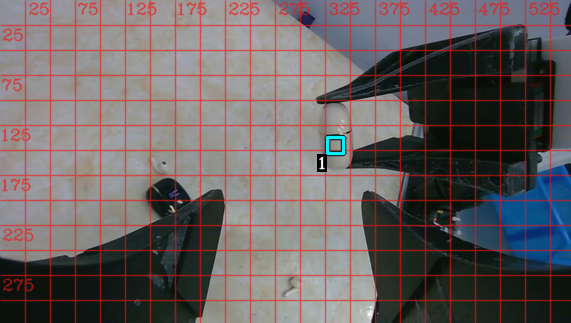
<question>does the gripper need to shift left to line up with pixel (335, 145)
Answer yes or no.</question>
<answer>no</answer>
